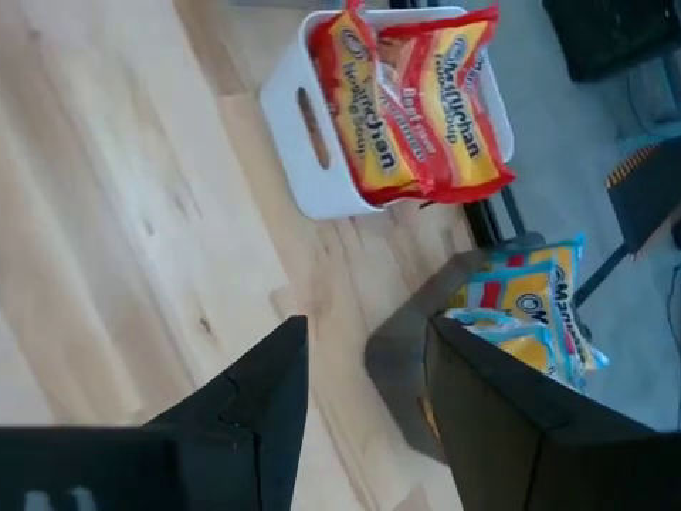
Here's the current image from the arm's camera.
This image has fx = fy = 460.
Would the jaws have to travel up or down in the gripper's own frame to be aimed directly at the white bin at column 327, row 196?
down
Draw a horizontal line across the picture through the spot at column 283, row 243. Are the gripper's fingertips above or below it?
below
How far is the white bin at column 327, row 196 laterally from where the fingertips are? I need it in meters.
left: 0.009 metres
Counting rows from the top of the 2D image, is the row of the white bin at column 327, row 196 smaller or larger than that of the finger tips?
smaller
